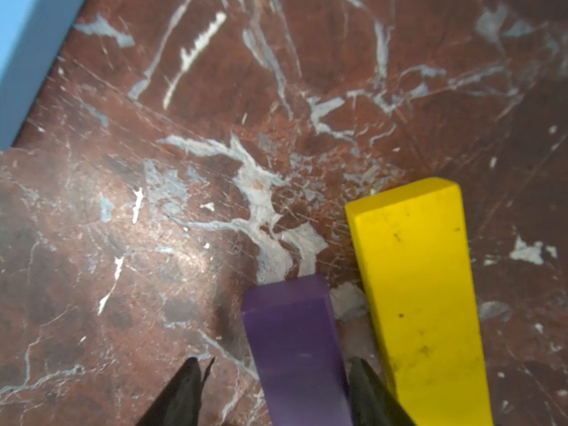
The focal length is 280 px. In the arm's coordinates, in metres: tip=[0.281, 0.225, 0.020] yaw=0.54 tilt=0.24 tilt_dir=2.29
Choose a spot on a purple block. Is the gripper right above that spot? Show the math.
Purple block: at (286, 310)
Spot straight below the gripper: (275, 368)
Error right in the image ≈ 0.003 m
Error up in the image ≈ 0.023 m
Image right, in the arm's axes = (cos(yaw), sin(yaw)) = (cos(0.54), sin(0.54)) = (0.858, 0.514)
Image up, in the arm's axes = (-sin(yaw), cos(yaw)) = (-0.514, 0.858)
Move = error right × image right + error up × image up = 0.003 × (0.858, 0.514) + 0.023 × (-0.514, 0.858) = (-0.009, 0.021) m
New position = tip + move = (0.281, 0.225) + (-0.009, 0.021) = (0.272, 0.246) m
Length of the move = √((-0.009)² + 0.021²) = 0.023 m
Lined up (within 0.02 m)? 0.023 ≥ 0.02, so no
